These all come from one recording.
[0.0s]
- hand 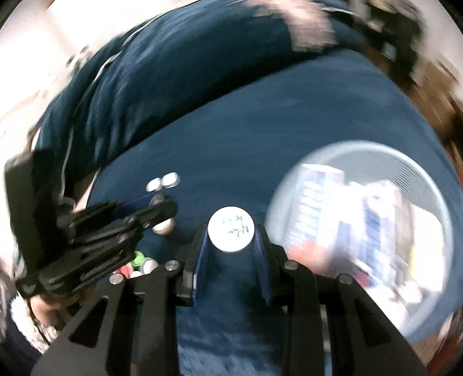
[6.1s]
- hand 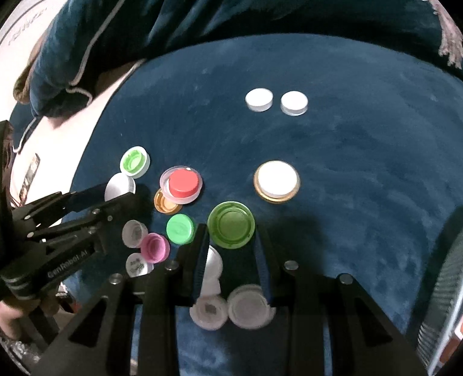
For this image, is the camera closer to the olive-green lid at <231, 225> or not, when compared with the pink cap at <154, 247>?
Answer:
Yep.
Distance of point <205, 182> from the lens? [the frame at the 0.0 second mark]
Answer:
About 36.7 cm.
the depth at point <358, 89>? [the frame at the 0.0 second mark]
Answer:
About 36.5 cm.
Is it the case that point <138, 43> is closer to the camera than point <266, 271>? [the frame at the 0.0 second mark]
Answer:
Nope.
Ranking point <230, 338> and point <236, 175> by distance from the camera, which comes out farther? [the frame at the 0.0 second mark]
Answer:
Point <236, 175>.
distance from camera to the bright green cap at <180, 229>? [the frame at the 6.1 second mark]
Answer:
About 16.6 cm.
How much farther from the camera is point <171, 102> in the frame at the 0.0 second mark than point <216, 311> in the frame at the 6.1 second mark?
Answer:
32.9 cm.
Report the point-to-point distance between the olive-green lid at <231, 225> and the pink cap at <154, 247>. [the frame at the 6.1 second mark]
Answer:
About 9.5 cm.
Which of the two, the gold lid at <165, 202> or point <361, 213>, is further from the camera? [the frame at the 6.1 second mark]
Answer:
The gold lid at <165, 202>.
